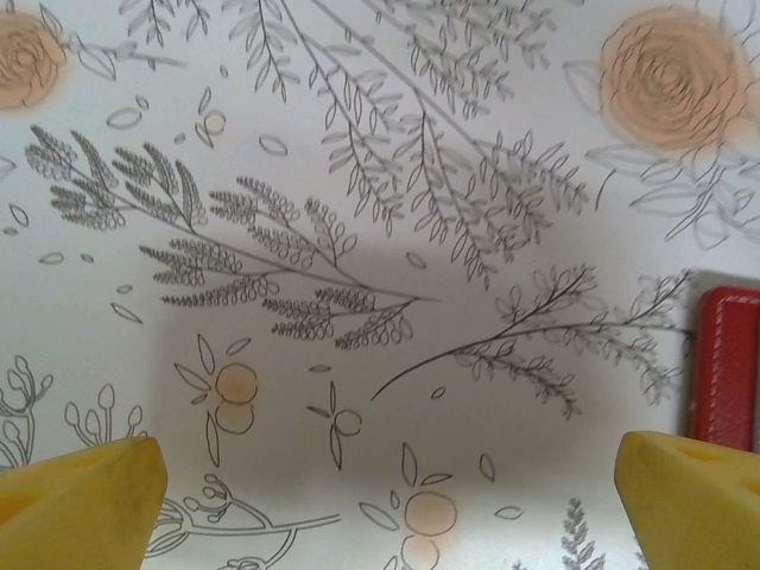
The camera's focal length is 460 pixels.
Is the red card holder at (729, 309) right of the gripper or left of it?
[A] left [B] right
[B]
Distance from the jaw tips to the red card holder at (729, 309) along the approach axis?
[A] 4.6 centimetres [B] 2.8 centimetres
[B]
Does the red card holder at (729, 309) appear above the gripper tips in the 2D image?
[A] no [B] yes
[B]
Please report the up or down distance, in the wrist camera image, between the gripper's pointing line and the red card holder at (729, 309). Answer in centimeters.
1.9 centimetres up
